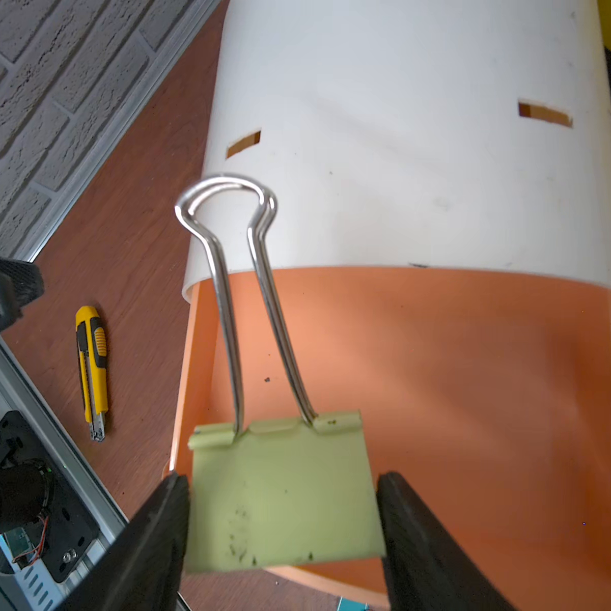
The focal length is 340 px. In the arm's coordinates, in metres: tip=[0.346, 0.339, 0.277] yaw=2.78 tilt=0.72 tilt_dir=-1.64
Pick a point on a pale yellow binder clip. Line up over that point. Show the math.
Pale yellow binder clip: pixel (280, 497)
Spot straight below the gripper: (287, 496)
Gap right in the image: about 0.001 m
Gap up in the image: about 0.003 m
Image right, in the arm's axes = (cos(yaw), sin(yaw)) = (cos(2.78), sin(2.78)) = (-0.935, 0.354)
Image up, in the arm's axes = (-sin(yaw), cos(yaw)) = (-0.354, -0.935)
Move = gap right * image right + gap up * image up = 0.001 * (-0.935, 0.354) + 0.003 * (-0.354, -0.935) = (-0.002, -0.002) m
New position = tip + move = (0.346, 0.339) + (-0.002, -0.002) = (0.344, 0.337) m
Distance to move = sqrt((-0.002)^2 + (-0.002)^2) = 0.003 m
Lined up before moving (within 0.02 m)? 0.003 < 0.02, so yes
